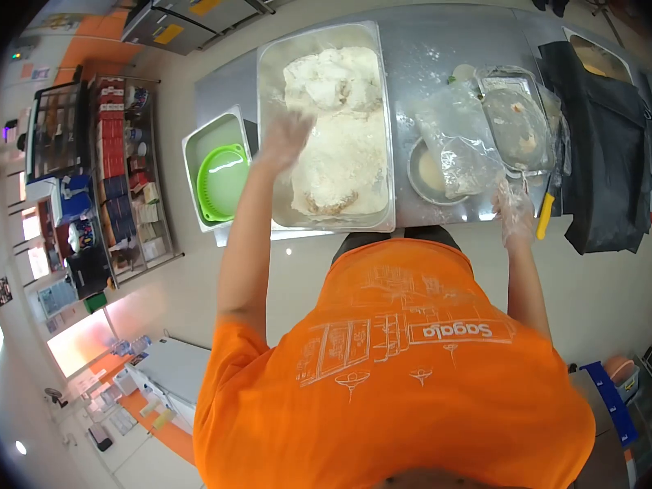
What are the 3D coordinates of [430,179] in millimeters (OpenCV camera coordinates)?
(271, -171, 597)

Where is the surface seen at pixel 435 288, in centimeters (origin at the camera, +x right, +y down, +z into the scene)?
(15.2, 6.1, 32.0)

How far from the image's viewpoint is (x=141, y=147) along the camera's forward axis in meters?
1.817

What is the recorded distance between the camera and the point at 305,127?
16.36 inches

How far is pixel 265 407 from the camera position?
20.0 centimetres

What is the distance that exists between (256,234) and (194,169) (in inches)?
19.44

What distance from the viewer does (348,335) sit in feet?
0.826

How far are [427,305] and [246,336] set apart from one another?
0.821 feet

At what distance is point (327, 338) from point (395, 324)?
7.6 cm

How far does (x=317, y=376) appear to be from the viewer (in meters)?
0.215

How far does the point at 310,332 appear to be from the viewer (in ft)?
0.907

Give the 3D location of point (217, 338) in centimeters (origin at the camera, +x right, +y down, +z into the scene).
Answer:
(-17.1, 14.7, 34.5)

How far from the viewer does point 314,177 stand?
0.639 metres

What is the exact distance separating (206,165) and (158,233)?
193.4 centimetres

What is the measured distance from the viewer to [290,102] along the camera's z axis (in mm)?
644

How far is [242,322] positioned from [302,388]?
184mm

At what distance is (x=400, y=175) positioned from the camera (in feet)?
2.139
